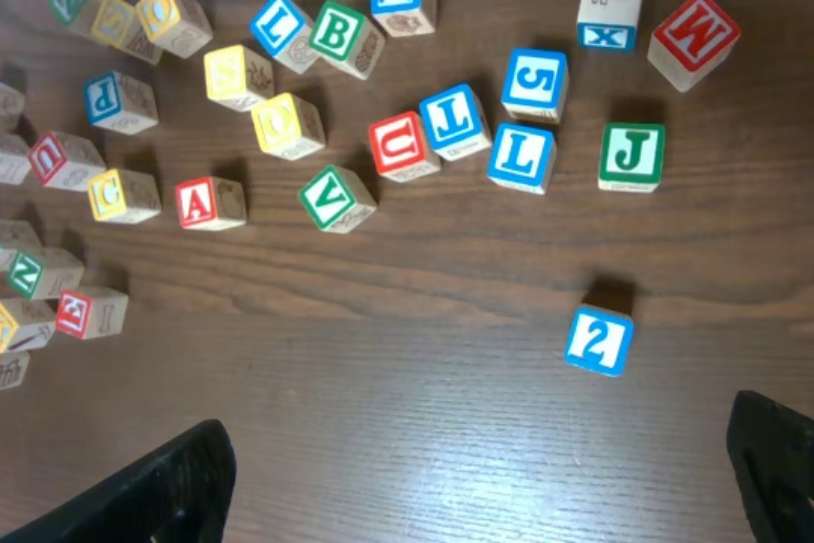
[request] With 530 millimeters more along my pointing direction, would I still be short of the yellow cube located at (285, 118)? Yes or no?
[reply] No.
[request] Does the end effector need a leftward or rightward shift to align with the yellow block located at (104, 189)?
[reply] Left.
[request] Is the yellow cube located at (285, 118) found on the right side of the jaws from the camera's view? Yes or no?
[reply] No.
[request] Should the gripper go up or down in the onboard camera view so it's aimed squarely at the yellow cube located at (285, 118)?
[reply] Up.
[request] The yellow block located at (104, 189): how far in front of the fingers, along the direction the hand points, in mm?
[reply] 255 millimeters.
